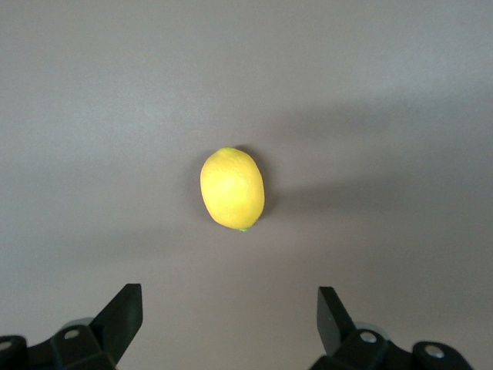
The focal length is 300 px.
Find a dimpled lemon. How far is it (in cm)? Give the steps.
Location: (232, 184)
Opposite edges: (232, 147), (232, 227)
Size in pixels = 227 - 147 = 80 px
Real size ~ 7.8 cm
Distance = focal length * real size / size in pixels = 300 * 7.8 / 80 = 29.2 cm
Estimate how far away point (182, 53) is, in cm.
30.8
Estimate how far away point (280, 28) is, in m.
0.302
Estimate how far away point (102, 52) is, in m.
0.309
